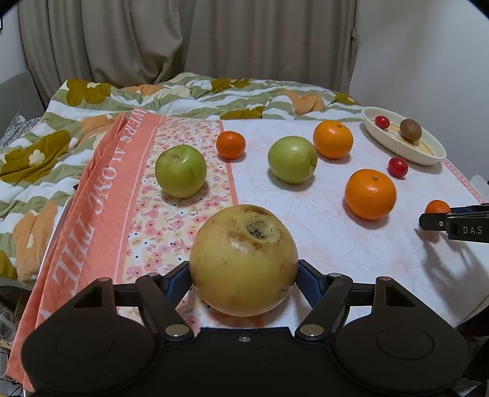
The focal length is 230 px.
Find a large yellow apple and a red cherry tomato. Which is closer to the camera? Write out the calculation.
Large yellow apple: pixel (243, 253), depth ≈ 11.3 cm
Red cherry tomato: pixel (398, 165), depth ≈ 27.2 cm
Comparison: 11.3 < 27.2
Closer to the camera: large yellow apple
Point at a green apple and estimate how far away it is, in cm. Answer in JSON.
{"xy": [292, 156], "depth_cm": 22.6}
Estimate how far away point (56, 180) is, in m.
0.53
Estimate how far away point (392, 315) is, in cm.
6.0
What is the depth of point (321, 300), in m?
0.08
